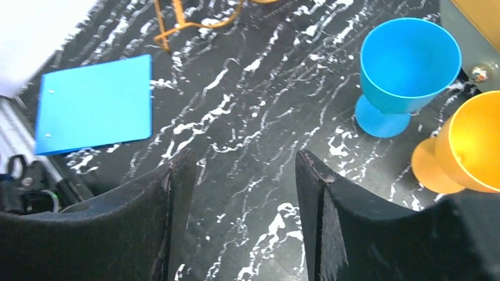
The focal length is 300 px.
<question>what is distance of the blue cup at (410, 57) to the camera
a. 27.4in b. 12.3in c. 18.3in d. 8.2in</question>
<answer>b</answer>
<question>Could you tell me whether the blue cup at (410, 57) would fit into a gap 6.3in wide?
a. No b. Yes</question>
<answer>b</answer>
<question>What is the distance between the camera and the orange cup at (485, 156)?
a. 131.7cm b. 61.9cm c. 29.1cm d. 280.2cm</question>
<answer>c</answer>
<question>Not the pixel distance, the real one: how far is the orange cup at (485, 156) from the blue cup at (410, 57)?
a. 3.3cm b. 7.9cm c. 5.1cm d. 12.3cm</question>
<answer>d</answer>
